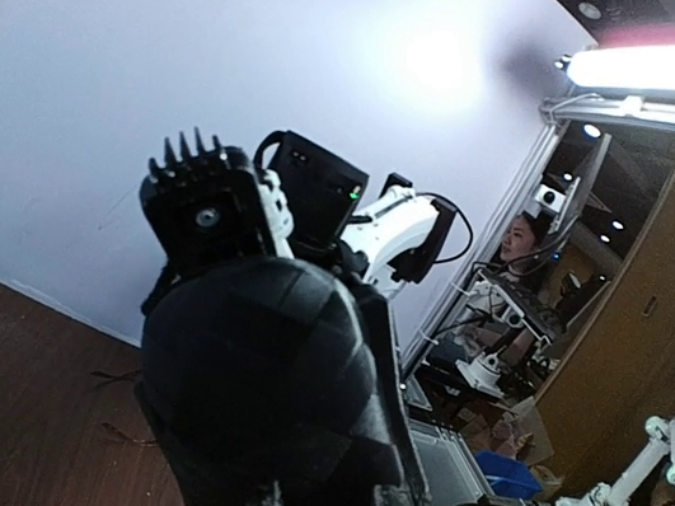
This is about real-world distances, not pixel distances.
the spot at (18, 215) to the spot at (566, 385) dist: 313.1 centimeters.
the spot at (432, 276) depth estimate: 78.1 centimeters.
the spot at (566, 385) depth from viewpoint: 262.6 centimeters.
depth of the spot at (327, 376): 8.7 centimeters.
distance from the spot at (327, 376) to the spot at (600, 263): 419.3 centimeters.
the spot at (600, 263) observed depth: 348.7 centimeters.
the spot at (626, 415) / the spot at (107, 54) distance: 302.8 centimeters.
